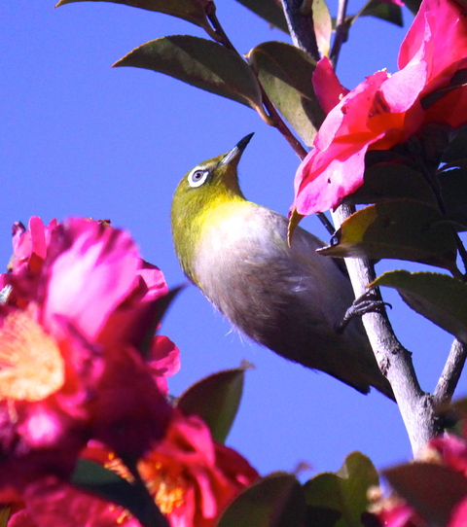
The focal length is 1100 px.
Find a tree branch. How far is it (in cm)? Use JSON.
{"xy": [393, 355], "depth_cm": 30.5}
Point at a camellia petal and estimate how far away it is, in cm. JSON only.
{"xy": [327, 85], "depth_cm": 28.9}
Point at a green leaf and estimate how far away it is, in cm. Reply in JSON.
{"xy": [199, 66], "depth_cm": 34.0}
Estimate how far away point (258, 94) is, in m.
0.336
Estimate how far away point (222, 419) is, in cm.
23.2
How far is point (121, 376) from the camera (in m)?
0.201
